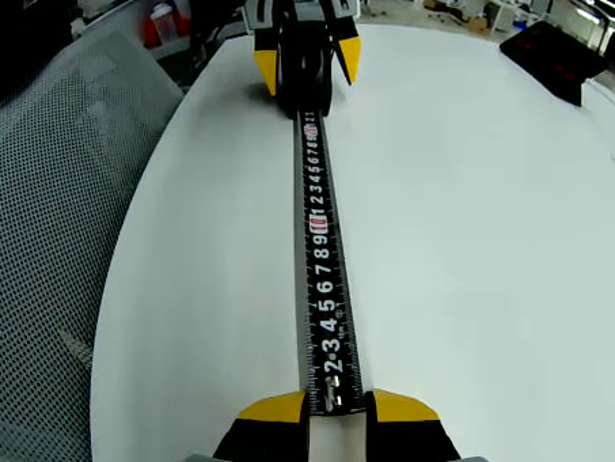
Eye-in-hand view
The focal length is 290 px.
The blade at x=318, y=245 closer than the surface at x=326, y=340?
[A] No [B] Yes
[A]

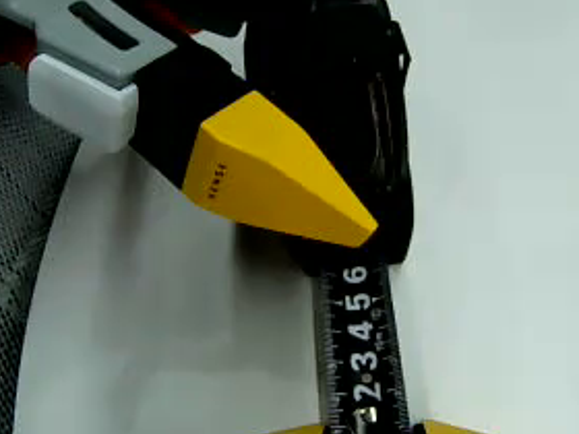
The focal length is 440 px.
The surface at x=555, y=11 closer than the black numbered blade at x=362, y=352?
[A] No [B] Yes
[A]

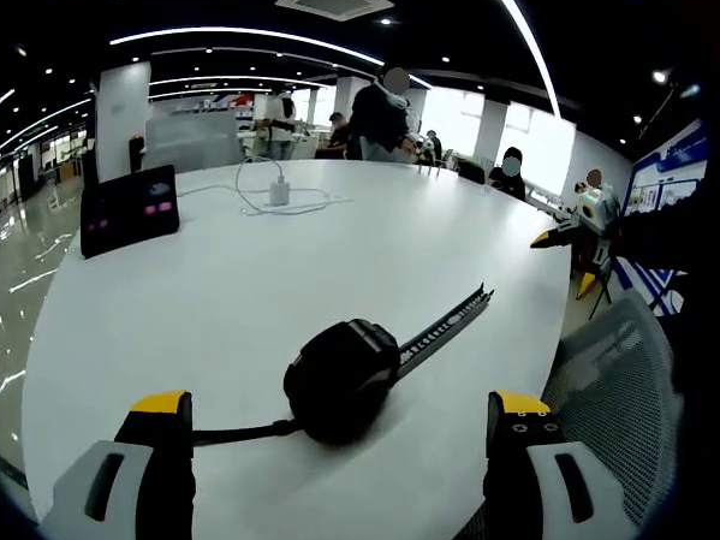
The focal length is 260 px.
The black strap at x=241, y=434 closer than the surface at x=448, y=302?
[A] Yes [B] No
[A]

